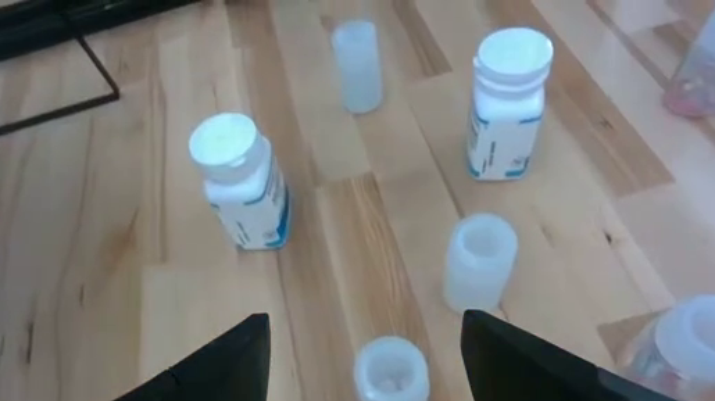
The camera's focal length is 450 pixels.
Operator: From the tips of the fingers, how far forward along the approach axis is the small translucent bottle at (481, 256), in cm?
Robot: 10.3
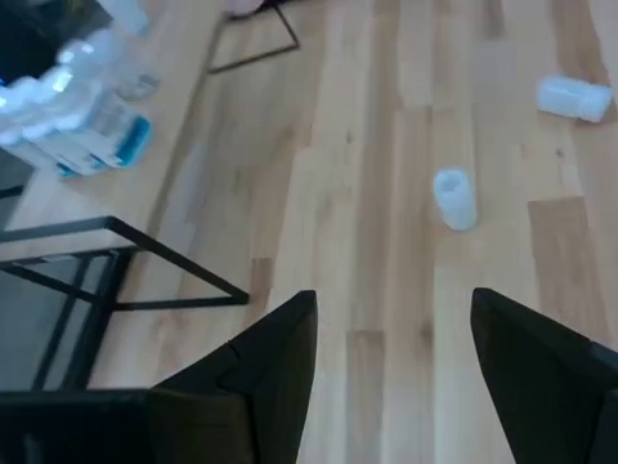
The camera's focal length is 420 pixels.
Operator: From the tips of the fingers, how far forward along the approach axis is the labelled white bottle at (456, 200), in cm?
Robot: 24.6
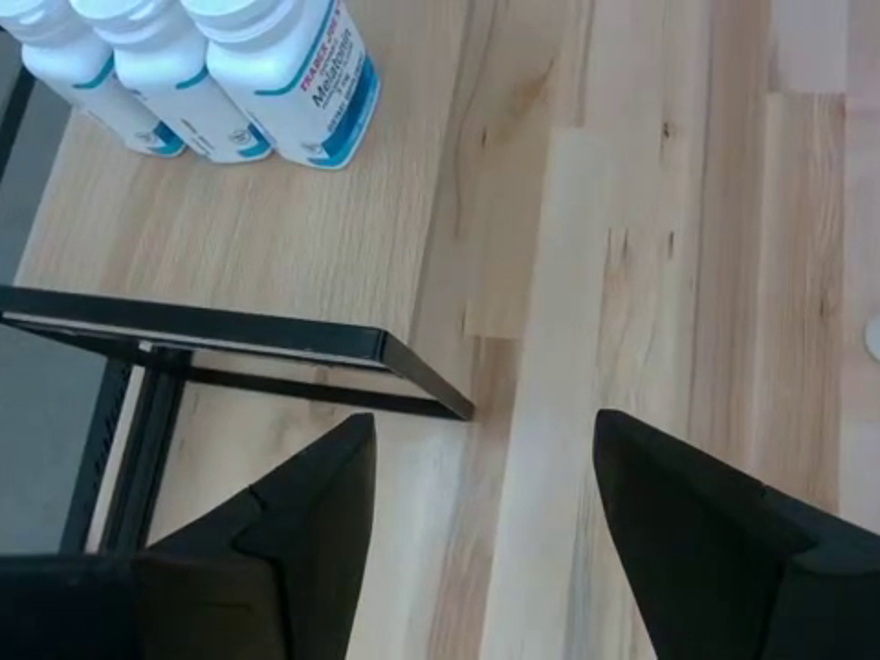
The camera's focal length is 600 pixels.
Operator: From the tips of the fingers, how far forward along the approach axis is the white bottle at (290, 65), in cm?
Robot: 11.9
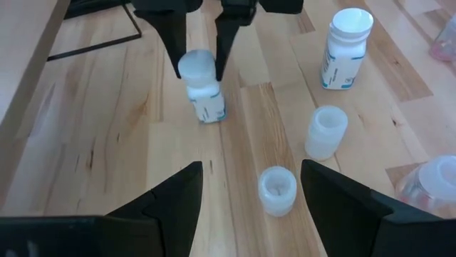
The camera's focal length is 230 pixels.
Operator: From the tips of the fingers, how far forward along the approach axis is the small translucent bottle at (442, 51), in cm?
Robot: 20.0
